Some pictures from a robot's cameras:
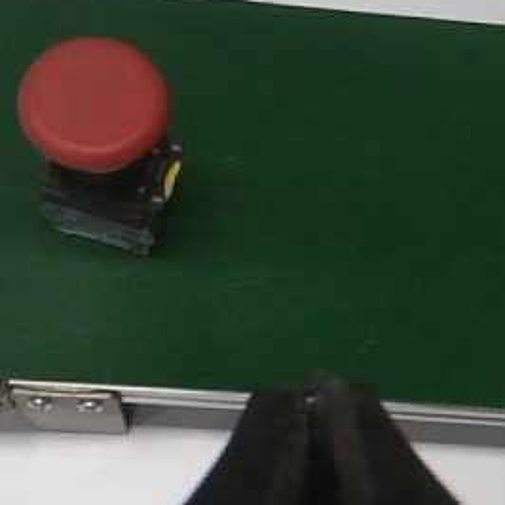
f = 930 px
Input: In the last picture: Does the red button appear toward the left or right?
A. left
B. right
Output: A. left
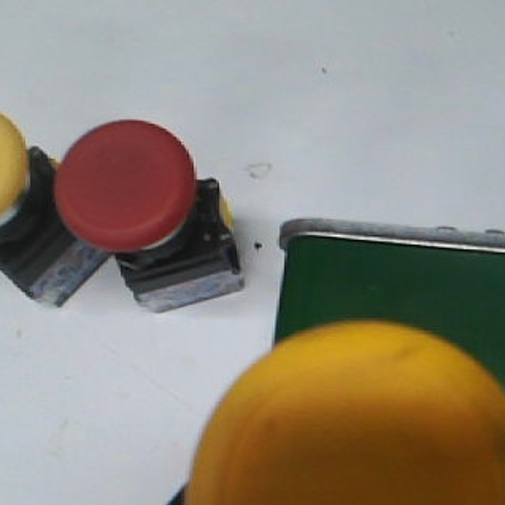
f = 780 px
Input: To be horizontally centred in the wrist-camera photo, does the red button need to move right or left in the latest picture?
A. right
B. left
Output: A. right
